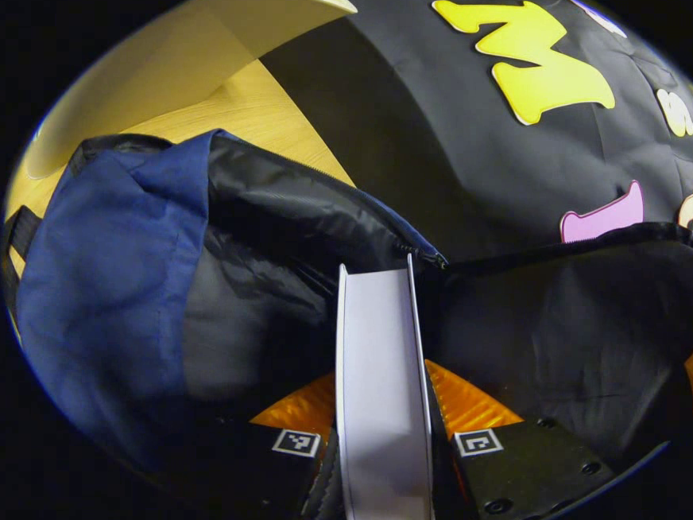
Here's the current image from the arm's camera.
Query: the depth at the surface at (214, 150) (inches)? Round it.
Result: 4 inches
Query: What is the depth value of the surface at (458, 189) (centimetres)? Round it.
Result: 40 centimetres
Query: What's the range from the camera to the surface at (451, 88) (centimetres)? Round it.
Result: 29 centimetres
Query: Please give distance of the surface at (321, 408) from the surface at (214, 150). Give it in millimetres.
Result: 153 millimetres
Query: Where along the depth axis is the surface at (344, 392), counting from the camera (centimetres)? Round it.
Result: 10 centimetres
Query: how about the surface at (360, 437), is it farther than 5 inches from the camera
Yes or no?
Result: no
